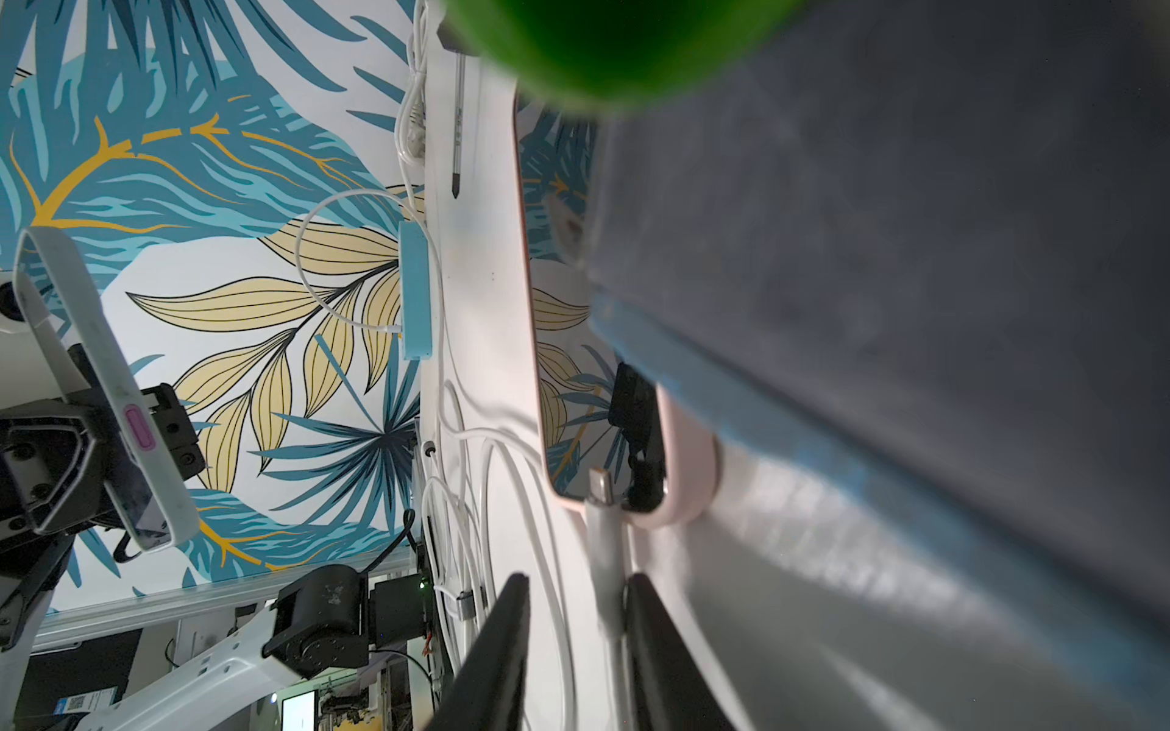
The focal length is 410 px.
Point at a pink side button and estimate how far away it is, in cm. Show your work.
Location: (144, 437)
Edge pixels: (130, 406), (150, 450)
Span in pixels = sqrt((150 - 130)**2 + (450 - 406)**2) = 48 px
Physical span ~ 2.4 cm
Distance = focal length * physical span / span in pixels = 410 * 2.4 / 48 = 20.5 cm
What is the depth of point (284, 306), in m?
0.58
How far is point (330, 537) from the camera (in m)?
0.76
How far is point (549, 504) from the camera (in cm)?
17.1
